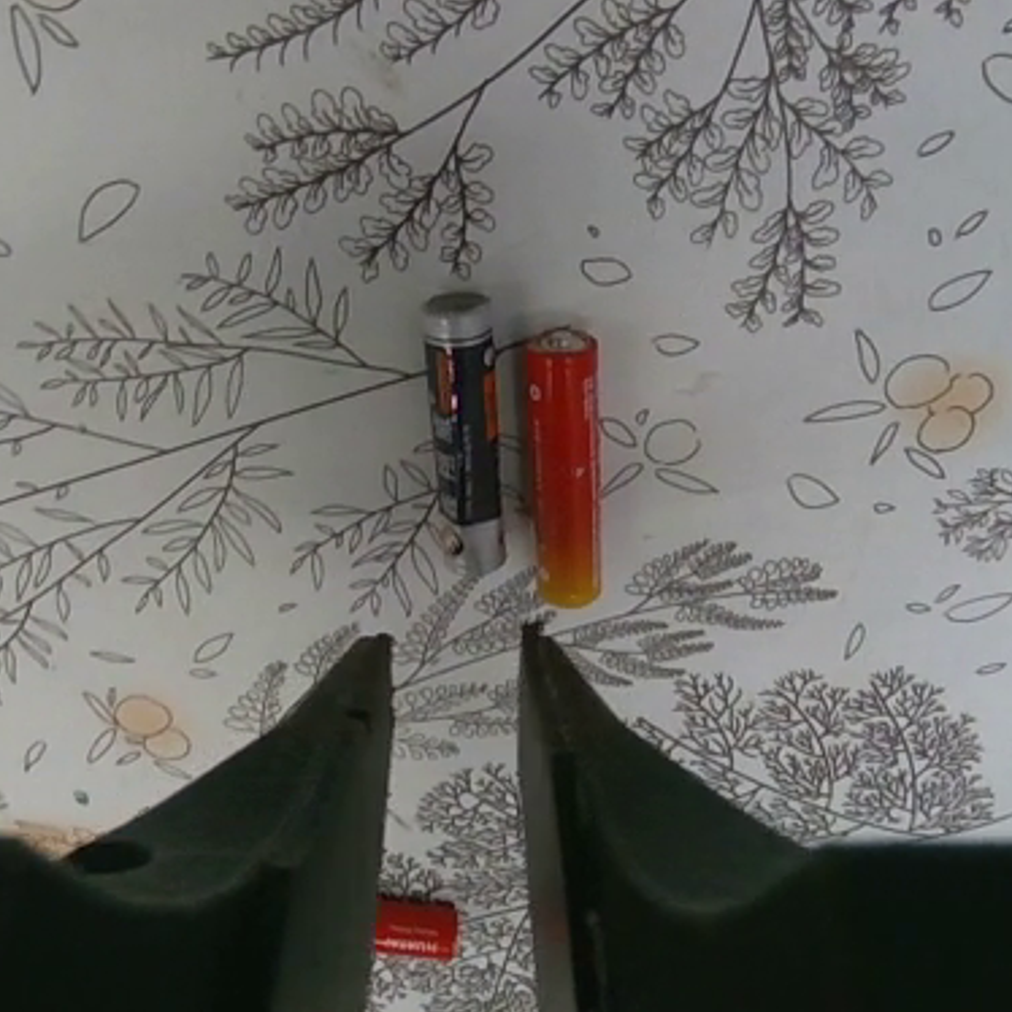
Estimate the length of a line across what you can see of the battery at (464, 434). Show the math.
Real size ≈ 4.2 cm
Edges: (455, 293), (473, 571)
Size in pixels = √((473 − 455)² + (571 − 293)²) = 279 px
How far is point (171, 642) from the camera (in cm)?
18.4
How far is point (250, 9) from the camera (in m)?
0.131
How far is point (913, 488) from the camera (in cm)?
16.5
